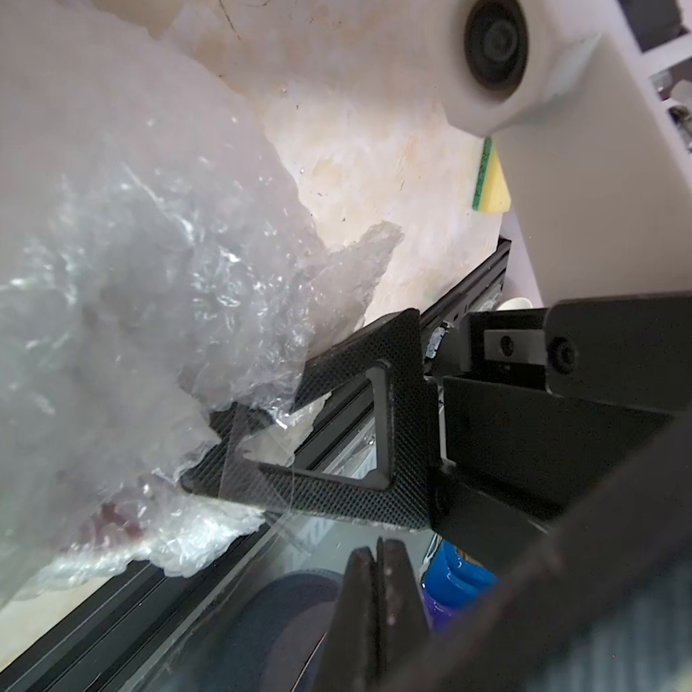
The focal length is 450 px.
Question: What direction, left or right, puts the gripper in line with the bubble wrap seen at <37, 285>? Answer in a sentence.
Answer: Relative to the gripper, the bubble wrap seen at <37, 285> is on the left.

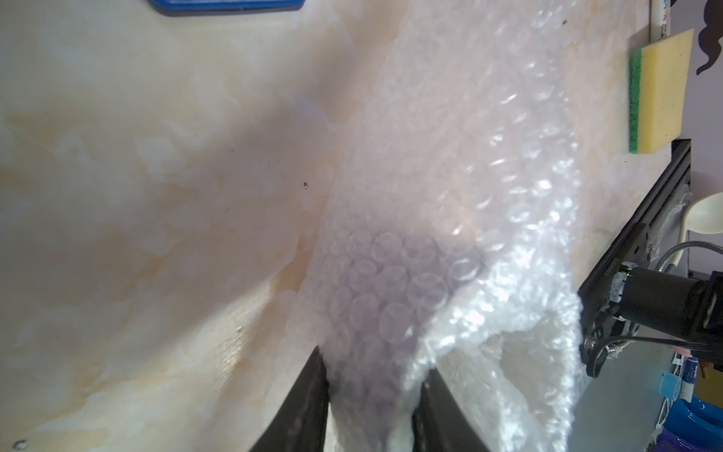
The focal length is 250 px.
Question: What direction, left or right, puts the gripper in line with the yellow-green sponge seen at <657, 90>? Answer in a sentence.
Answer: Relative to the gripper, the yellow-green sponge seen at <657, 90> is on the right.

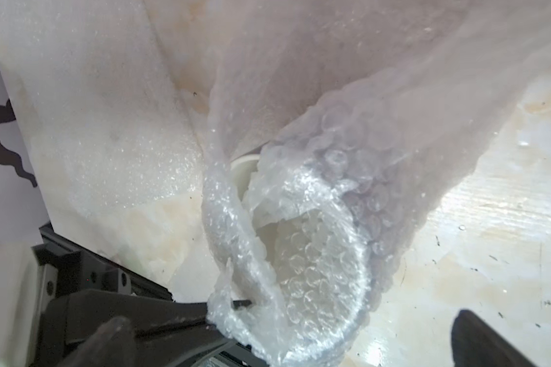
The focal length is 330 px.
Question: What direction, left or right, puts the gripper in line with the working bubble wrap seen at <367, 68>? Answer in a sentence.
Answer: Relative to the gripper, the working bubble wrap seen at <367, 68> is on the right.

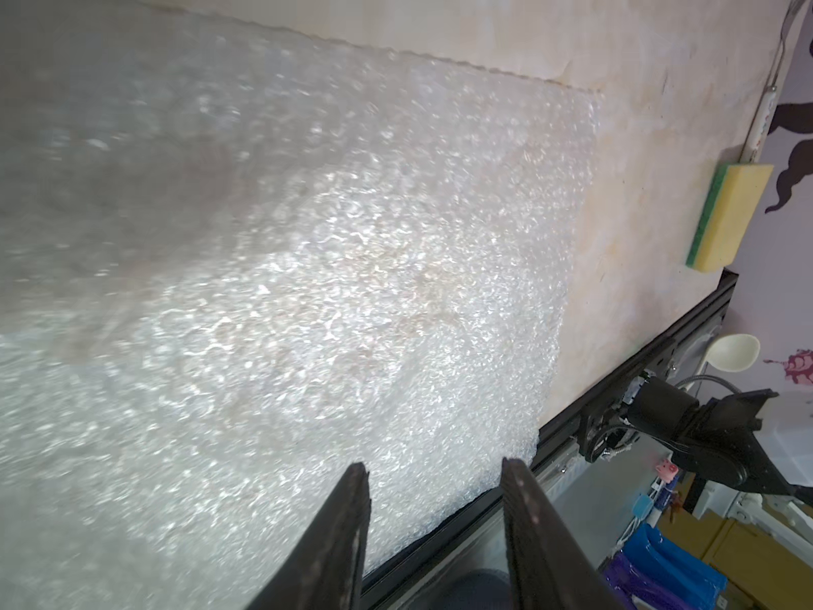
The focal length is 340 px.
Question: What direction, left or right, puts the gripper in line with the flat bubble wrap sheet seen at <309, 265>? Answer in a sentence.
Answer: Relative to the gripper, the flat bubble wrap sheet seen at <309, 265> is on the left.

